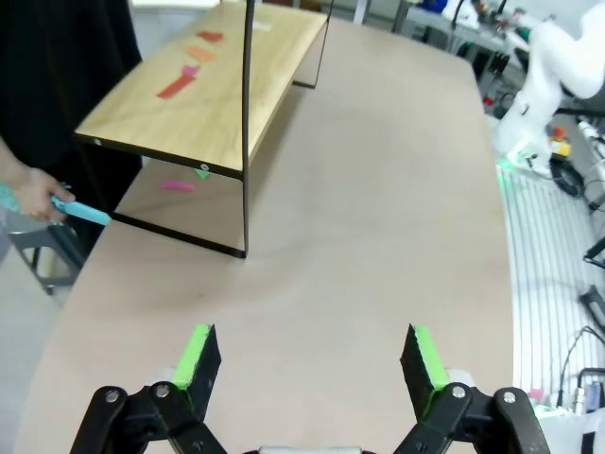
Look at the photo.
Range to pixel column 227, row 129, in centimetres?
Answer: 32.0 cm from the camera.
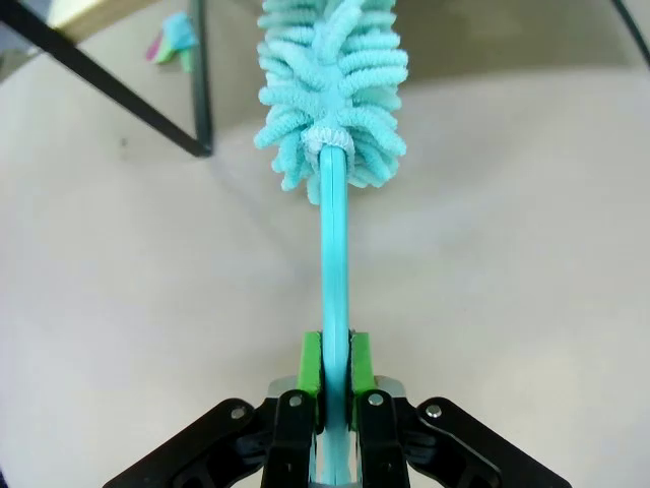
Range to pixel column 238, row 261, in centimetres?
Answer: 23.6 cm from the camera.
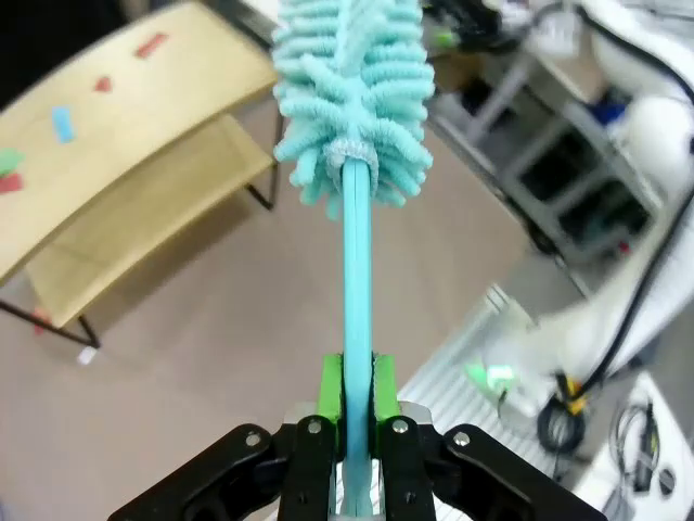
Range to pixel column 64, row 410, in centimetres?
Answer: 51.0 cm from the camera.
